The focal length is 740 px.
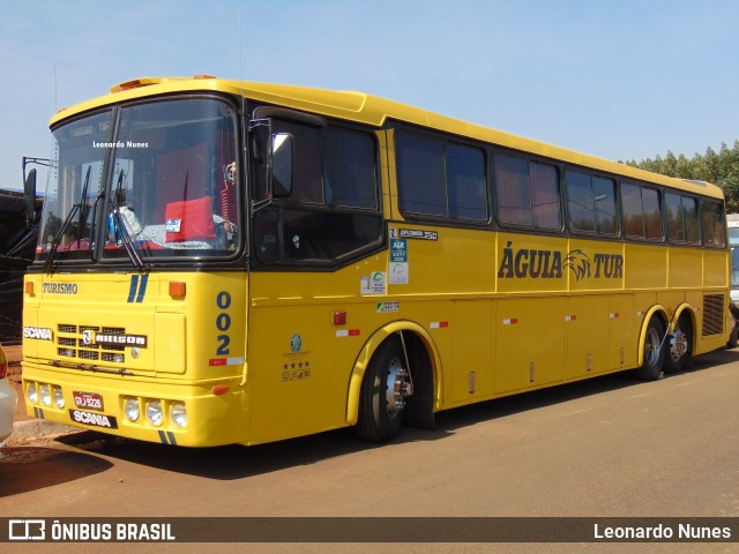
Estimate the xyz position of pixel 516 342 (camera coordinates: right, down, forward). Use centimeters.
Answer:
(189, 84, 955)

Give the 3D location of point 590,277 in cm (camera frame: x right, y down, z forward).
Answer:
(331, 1, 1116)

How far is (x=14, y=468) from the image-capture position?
656 cm

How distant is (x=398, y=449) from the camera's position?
7473 millimetres

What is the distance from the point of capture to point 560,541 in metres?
4.98

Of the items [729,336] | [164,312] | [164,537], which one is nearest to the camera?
[164,537]

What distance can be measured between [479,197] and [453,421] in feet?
9.07

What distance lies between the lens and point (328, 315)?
6.93m

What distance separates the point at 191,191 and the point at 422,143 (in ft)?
10.1

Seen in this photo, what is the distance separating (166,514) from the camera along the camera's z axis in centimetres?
537

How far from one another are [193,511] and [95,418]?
1.48 metres

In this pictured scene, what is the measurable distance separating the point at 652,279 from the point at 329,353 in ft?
26.5

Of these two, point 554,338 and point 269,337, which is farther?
point 554,338

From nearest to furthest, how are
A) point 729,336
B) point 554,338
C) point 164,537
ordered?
point 164,537, point 554,338, point 729,336

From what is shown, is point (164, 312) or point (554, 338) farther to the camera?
point (554, 338)

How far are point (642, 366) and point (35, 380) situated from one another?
32.7 ft

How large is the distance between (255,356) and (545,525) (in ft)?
8.60

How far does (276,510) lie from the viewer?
216 inches

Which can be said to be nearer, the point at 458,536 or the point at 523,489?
the point at 458,536

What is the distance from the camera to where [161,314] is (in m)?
5.94

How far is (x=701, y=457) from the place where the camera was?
734cm

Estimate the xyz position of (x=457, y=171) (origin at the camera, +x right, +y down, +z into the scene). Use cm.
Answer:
(104, -124, 873)

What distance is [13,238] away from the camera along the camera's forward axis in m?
12.6
